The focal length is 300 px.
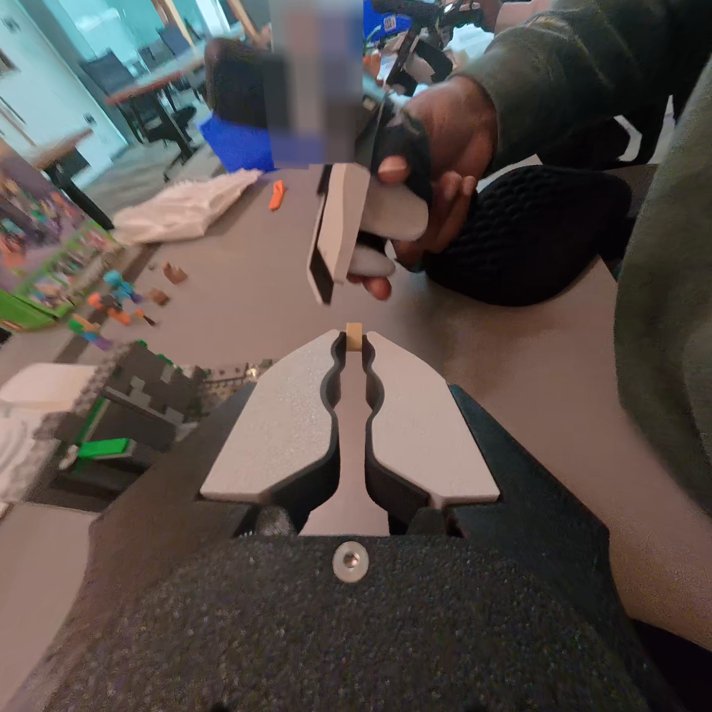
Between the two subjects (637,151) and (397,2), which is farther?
(637,151)

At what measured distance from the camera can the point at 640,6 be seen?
0.678 feet

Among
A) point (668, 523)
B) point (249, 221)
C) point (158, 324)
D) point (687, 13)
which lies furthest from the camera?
point (249, 221)

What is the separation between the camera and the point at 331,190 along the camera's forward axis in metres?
0.148

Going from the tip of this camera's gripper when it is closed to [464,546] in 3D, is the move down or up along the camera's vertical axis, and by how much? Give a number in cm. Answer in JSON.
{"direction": "down", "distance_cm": 4.2}

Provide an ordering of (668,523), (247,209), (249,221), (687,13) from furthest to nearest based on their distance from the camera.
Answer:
(247,209), (249,221), (687,13), (668,523)

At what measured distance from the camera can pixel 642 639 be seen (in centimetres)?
11.7

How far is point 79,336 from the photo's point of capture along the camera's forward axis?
1.318ft

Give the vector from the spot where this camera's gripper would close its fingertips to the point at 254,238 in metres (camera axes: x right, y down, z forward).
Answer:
(-0.144, -0.159, 0.285)

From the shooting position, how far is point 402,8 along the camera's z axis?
52.7 cm

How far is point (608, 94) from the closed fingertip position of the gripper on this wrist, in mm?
289

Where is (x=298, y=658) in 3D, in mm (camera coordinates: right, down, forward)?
(-8, 40, 39)

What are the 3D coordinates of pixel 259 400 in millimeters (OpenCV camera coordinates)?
(-28, 13, 87)

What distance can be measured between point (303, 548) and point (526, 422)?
178 millimetres

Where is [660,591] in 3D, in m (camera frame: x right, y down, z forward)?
(0.134, 0.103, 0.131)

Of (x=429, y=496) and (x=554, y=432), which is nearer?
(x=429, y=496)

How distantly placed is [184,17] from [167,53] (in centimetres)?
54.1

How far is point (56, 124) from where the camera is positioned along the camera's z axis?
403.7cm

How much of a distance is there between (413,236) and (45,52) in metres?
6.915

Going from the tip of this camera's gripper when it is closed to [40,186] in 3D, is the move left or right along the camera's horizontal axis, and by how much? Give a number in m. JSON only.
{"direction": "left", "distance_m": 0.469}

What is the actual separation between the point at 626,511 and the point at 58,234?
28.04 inches

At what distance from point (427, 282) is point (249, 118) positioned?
184mm

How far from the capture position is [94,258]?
495 millimetres

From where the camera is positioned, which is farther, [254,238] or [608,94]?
[254,238]

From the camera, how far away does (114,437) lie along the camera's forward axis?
20.0cm

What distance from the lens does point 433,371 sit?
0.101 meters

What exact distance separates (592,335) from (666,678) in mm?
172
